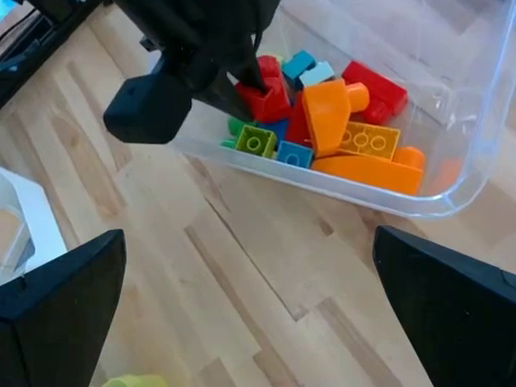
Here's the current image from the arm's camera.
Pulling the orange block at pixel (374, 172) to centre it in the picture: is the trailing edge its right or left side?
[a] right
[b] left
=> [a]
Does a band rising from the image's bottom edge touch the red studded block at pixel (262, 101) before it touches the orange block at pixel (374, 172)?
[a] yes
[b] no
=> [b]
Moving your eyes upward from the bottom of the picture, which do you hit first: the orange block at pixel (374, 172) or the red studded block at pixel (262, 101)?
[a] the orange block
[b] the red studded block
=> [a]
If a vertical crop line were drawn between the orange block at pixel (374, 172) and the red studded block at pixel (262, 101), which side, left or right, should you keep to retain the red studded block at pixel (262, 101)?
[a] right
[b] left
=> [b]
